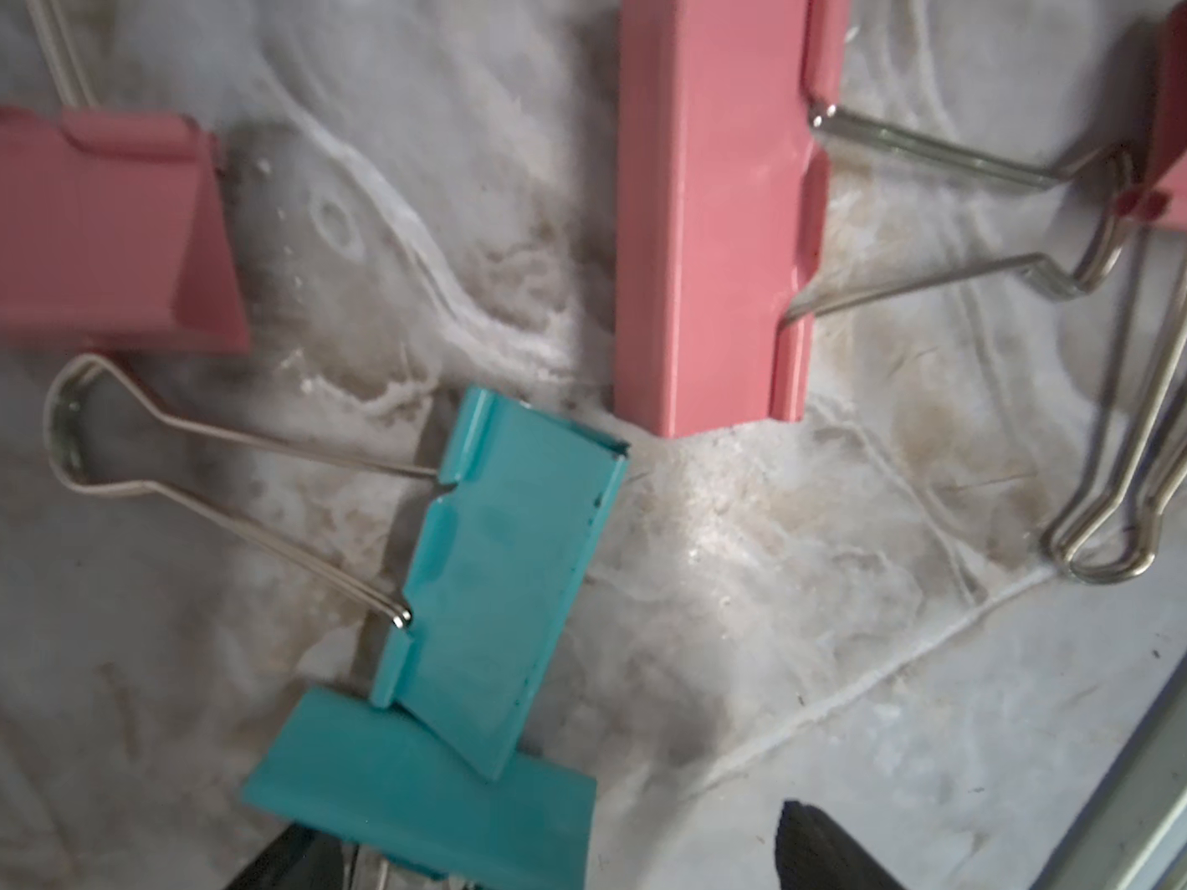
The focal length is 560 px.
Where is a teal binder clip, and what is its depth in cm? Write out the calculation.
Location: (533, 473)
Edges: (46, 410), (567, 614)
Size in pixels = sqrt((567 - 46)^2 + (614 - 410)^2) = 560 px
Actual size: about 7.9 cm
Distance from the camera = focal length * actual size / size in pixels = 560 * 7.9 / 560 = 7.9 cm
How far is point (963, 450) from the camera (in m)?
0.098
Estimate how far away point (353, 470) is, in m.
0.088
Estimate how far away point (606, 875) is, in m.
0.118
